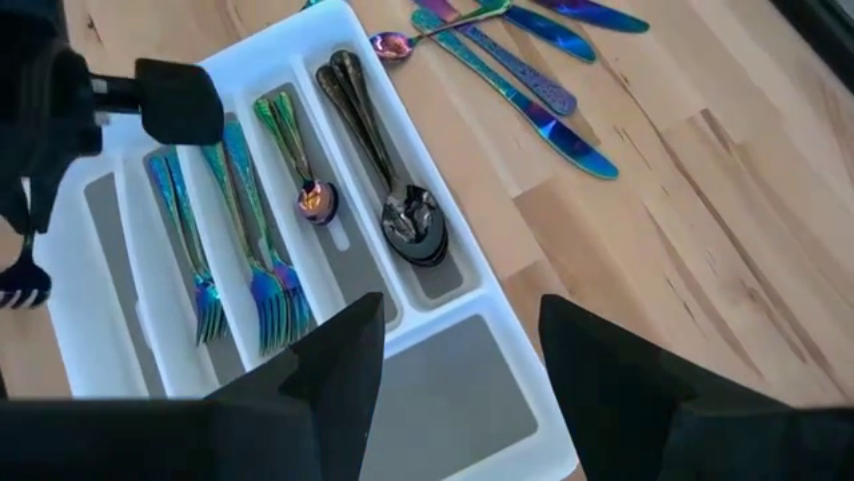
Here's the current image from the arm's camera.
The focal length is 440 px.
Query: How far does the hand need to go straight ahead to be even with the iridescent fork located at (x=164, y=169)?
Result: 0.282 m
Query: Is the iridescent spoon located at (x=318, y=194) within a radius of 0.19 m around the gripper fingertips? Write 1 for yes and 0 for no.
Result: 0
Query: In this wrist-cam shot, is the iridescent fork located at (x=164, y=169) on the left or the right side of the fingers?
Result: left
